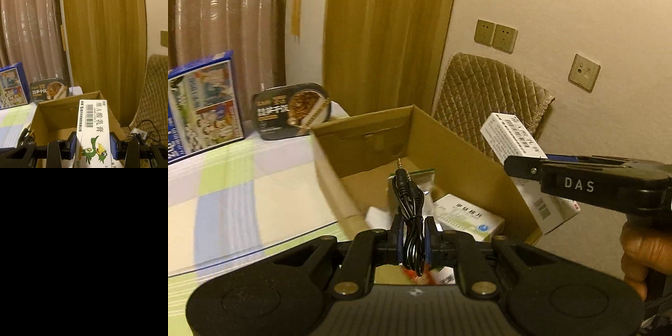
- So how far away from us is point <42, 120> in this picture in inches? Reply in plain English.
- Measured from the camera, point <42, 120> is 16.6 inches away.
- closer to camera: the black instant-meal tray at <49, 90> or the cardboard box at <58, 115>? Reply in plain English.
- Comparing how far the black instant-meal tray at <49, 90> and the cardboard box at <58, 115> are from the camera, the nearer is the cardboard box.
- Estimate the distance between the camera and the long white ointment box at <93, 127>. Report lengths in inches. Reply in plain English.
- The estimated depth of the long white ointment box at <93, 127> from the camera is 5.3 inches.
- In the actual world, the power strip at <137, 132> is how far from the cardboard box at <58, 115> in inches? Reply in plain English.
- Measured point to point, the power strip at <137, 132> and the cardboard box at <58, 115> are 20.4 inches apart.
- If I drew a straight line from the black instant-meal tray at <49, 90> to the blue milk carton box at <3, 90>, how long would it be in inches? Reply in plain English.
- The distance from the black instant-meal tray at <49, 90> to the blue milk carton box at <3, 90> is 10.6 inches.
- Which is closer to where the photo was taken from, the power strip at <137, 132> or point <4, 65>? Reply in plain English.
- In this photo, of the power strip at <137, 132> and point <4, 65>, the one closer to the camera is the power strip at <137, 132>.
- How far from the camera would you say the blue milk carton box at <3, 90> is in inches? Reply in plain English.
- The photo places the blue milk carton box at <3, 90> at a depth of 24.6 inches.
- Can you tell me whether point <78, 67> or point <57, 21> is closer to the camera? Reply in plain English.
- In the depth comparison of point <78, 67> and point <57, 21>, the closer one is point <78, 67>.
